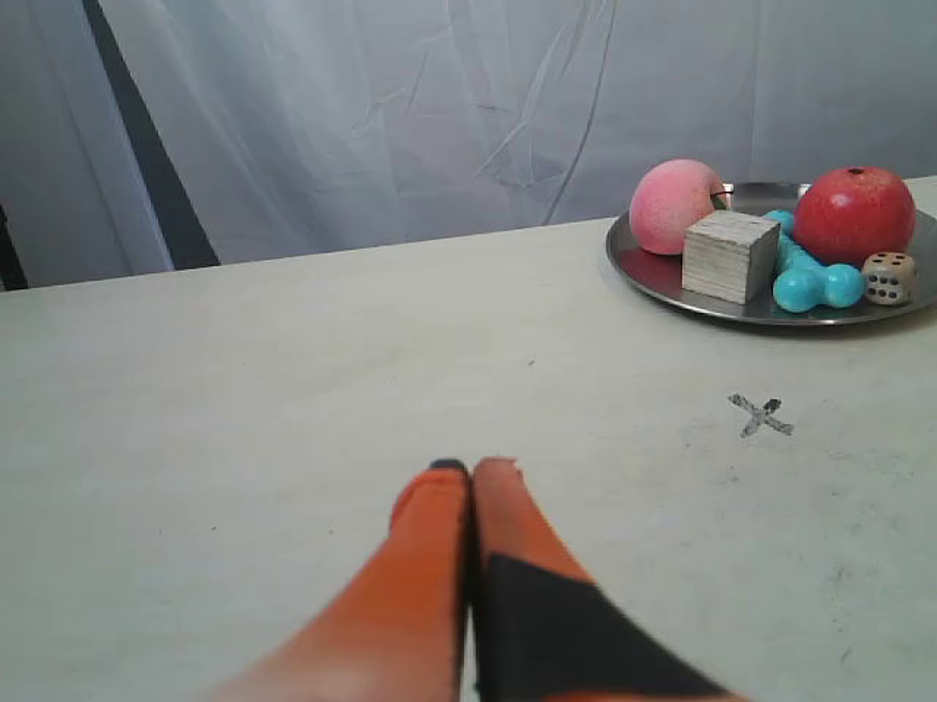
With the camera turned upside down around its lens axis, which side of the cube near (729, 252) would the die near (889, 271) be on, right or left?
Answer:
left
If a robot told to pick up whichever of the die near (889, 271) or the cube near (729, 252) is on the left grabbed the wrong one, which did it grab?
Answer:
the die
